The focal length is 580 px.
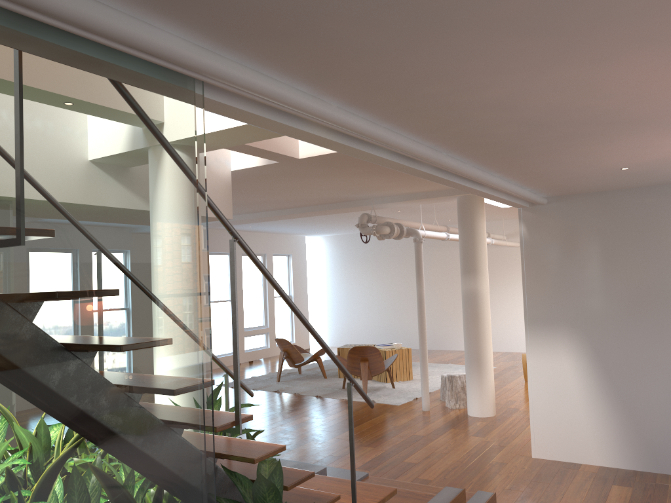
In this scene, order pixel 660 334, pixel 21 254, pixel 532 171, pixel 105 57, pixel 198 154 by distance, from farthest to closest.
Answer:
pixel 660 334 → pixel 532 171 → pixel 198 154 → pixel 105 57 → pixel 21 254

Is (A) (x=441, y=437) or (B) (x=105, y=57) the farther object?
(A) (x=441, y=437)

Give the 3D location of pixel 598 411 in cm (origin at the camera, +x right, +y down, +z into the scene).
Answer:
(225, 137, 498)

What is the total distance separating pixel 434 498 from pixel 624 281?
8.68 feet

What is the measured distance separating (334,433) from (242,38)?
213 inches

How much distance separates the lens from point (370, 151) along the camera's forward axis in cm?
274

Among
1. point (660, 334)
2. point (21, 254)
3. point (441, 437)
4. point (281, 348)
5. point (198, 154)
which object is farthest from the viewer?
point (281, 348)

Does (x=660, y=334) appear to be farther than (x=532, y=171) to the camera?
Yes

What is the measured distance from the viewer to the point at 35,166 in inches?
50.0

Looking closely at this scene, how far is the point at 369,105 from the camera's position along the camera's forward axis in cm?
223

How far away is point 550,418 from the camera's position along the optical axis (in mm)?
5186

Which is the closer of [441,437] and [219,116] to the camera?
[219,116]

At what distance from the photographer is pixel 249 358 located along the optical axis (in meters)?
12.5

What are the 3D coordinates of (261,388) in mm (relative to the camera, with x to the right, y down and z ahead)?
(-1165, 2170, 9184)

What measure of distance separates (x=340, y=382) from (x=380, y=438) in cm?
340

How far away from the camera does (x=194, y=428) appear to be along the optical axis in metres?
1.62

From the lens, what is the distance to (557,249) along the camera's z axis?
518 centimetres

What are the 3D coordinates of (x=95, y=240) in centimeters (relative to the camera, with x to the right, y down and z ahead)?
(-57, -3, 139)

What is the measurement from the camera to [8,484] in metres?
1.18

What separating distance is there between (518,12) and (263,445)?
1.83 metres

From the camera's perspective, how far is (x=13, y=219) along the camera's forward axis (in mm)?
1220

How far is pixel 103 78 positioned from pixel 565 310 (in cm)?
462

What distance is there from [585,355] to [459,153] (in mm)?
2777
